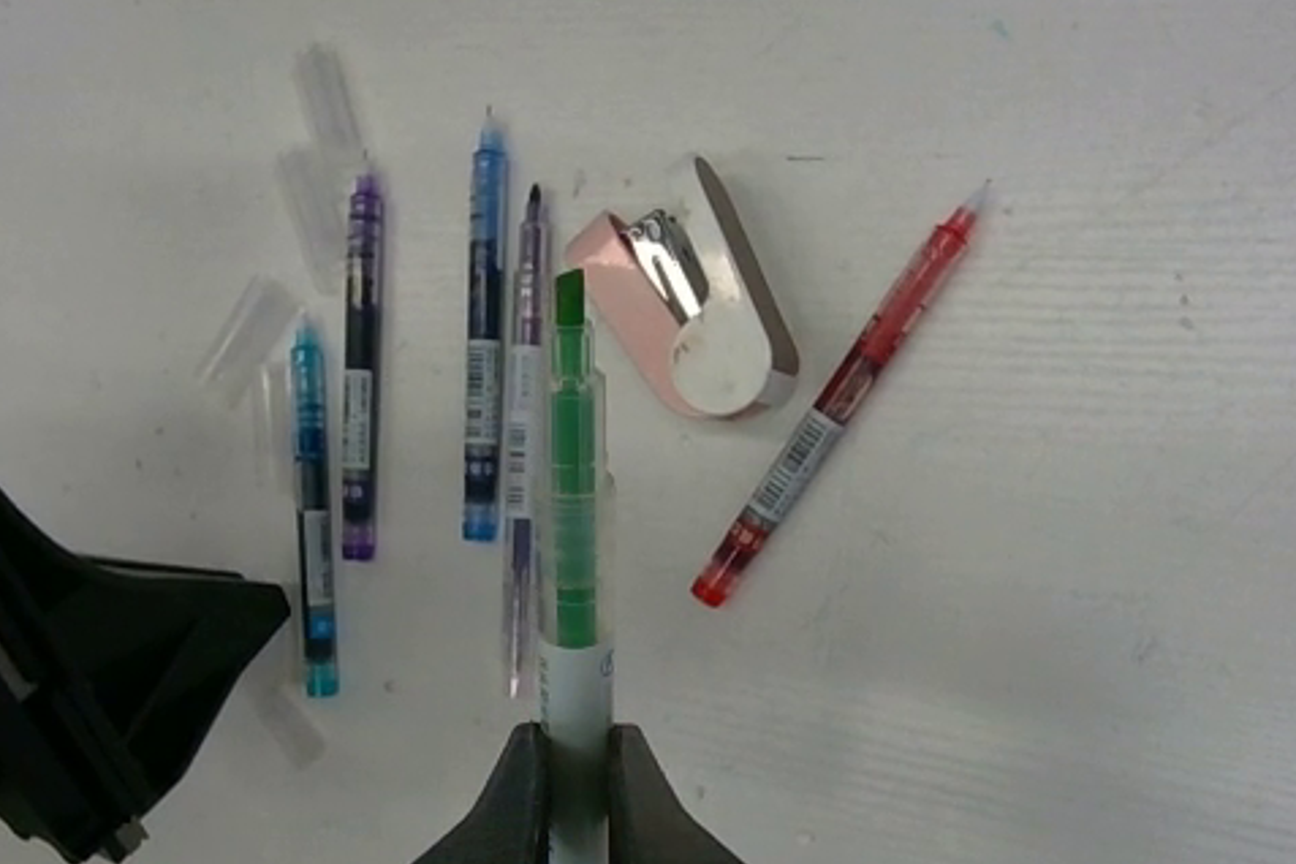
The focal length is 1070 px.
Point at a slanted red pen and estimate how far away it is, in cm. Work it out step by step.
Location: (919, 281)
Edge pixels: (704, 602), (984, 185)
Apparent span = √((984 − 704)² + (602 − 185)²) = 502 px
Actual span ≈ 12.3 cm
Depth = focal length × actual span ÷ apparent span = 1070 × 12.3 ÷ 502 = 26.2 cm
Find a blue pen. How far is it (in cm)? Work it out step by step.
Location: (484, 316)
Edge pixels: (480, 539), (490, 118)
Apparent span = √((490 − 480)² + (539 − 118)²) = 421 px
Actual span ≈ 12.0 cm
Depth = focal length × actual span ÷ apparent span = 1070 × 12.0 ÷ 421 = 30.5 cm
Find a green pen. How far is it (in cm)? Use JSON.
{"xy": [577, 667], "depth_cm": 13.0}
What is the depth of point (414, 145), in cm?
31.4
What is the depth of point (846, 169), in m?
0.266
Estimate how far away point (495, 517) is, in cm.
31.4
